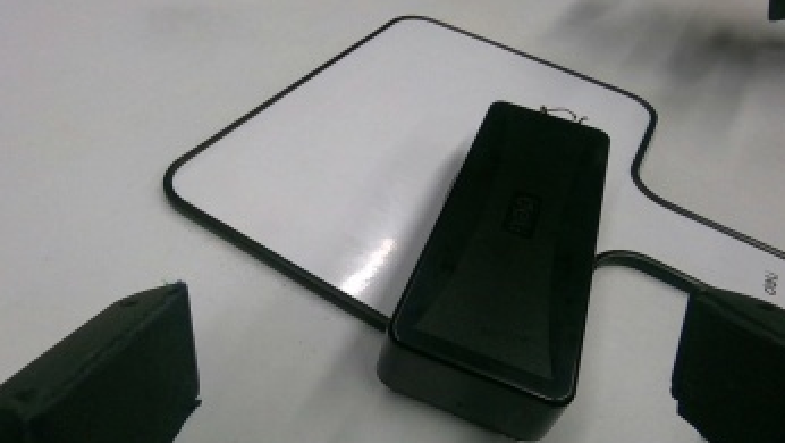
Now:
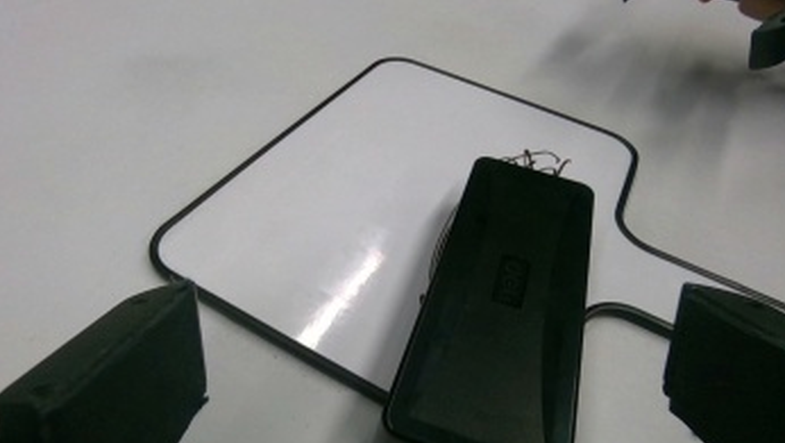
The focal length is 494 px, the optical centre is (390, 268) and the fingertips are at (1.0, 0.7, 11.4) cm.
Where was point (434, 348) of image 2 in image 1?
[441, 269]
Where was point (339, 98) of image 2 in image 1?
[356, 51]
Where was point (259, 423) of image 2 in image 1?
[266, 345]
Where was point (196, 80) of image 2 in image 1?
[215, 30]
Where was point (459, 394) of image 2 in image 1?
[465, 311]
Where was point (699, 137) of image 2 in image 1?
[714, 99]
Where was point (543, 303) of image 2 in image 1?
[554, 234]
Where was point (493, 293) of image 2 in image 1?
[504, 223]
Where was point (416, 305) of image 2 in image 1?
[425, 236]
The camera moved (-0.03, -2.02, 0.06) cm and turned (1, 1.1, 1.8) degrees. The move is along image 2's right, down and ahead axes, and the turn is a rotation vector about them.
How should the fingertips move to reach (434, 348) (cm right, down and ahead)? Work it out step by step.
In image 1: (441, 269)
Lens distortion: small
Without the rotation = (441, 269) rotated by (-1, -1.1, -1.8) degrees = (432, 276)
Parallax in y = 276 - 348 = -72 px
Pixels from centre = 276 - 268 = 8 px
Depth = (focal length * move down - pixels from centre * move ahead) / parallax = (494 * (-2.02) - 8 * 0.06) / (-72) = (-997.88 - 0.48) / (-72) = -998.36 / (-72) = 13.9 cm
Right of the camera = (x - centre x) * depth / focal length = (434 - 390) * 13.9 / 494 = 1.2 cm
Down from the camera = (y - centre y) * depth / focal length = (348 - 268) * 13.9 / 494 = 2.3 cm
From the fingertips = (right, down, depth) - fingertips = (1.2, 2.3, 13.9) - (1.0, 0.7, 11.4) = (0.2, 1.6, 2.5) cm
If I closed now, would that point be between the fingertips? no
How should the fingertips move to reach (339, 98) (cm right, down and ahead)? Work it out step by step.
In image 1: (356, 51)
Lens distortion: small
Without the rotation = (356, 51) rotated by (-1, -1.1, -1.8) degrees = (340, 62)
Parallax in y = 62 - 98 = -36 px
Pixels from centre = 62 - 268 = -206 px
Depth = (focal length * move down - pixels from centre * move ahead) / parallax = (494 * (-2.02) - (-206) * 0.06) / (-36) = (-997.88 - (-12.36)) / (-36) = -985.52 / (-36) = 27.4 cm
Right of the camera = (x - centre x) * depth / focal length = (339 - 390) * 27.4 / 494 = -2.8 cm
Down from the camera = (y - centre y) * depth / focal length = (98 - 268) * 27.4 / 494 = -9.4 cm
From the fingertips = (right, down, depth) - fingertips = (-2.8, -9.4, 27.4) - (1.0, 0.7, 11.4) = (-3.8, -10.1, 16.0) cm
If I closed now, would that point be between the fingertips? no
